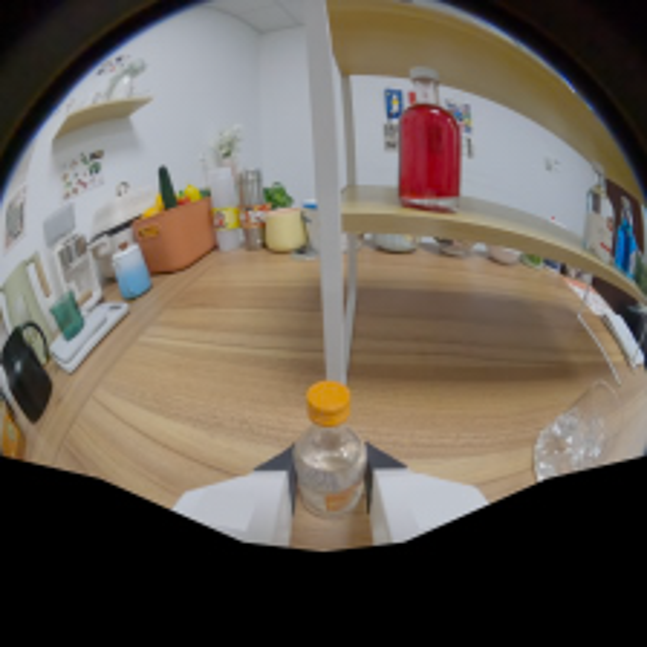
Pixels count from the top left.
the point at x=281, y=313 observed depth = 34 cm
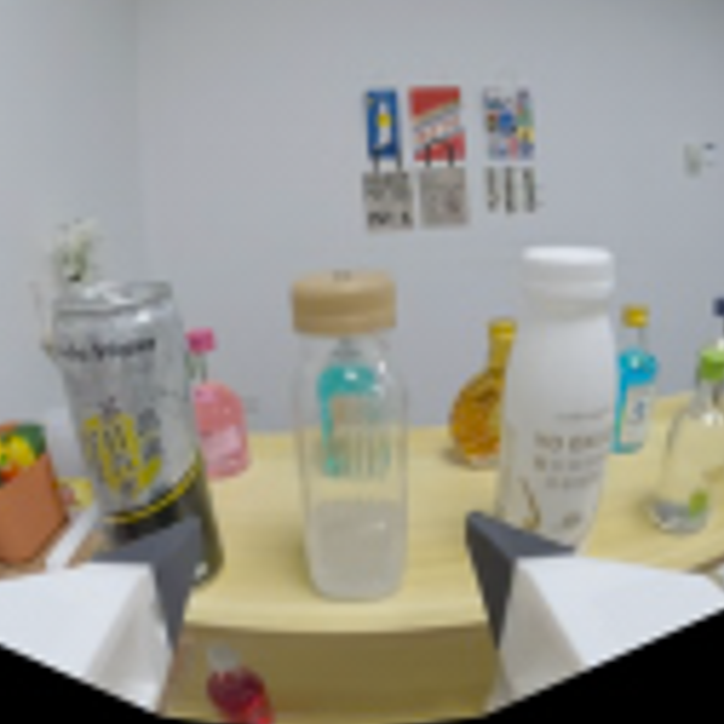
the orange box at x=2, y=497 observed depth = 56 cm
